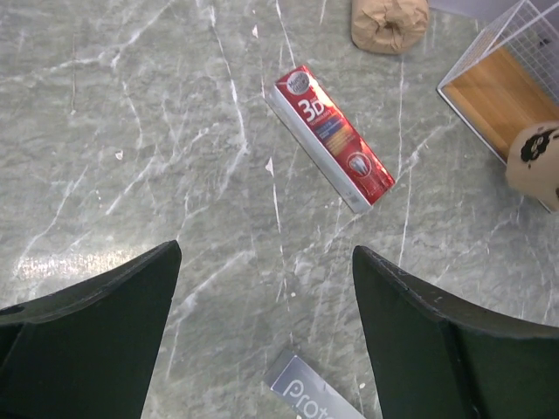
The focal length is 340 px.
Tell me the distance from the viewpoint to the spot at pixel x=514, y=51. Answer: About 25.2 inches.
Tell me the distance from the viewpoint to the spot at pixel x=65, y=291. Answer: About 3.5 inches.
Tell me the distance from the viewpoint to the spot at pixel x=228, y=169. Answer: About 16.5 inches.
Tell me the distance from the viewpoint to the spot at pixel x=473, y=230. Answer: About 20.7 inches.
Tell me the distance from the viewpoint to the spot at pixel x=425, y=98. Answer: About 21.6 inches.
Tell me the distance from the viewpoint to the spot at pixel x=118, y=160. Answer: About 15.0 inches.
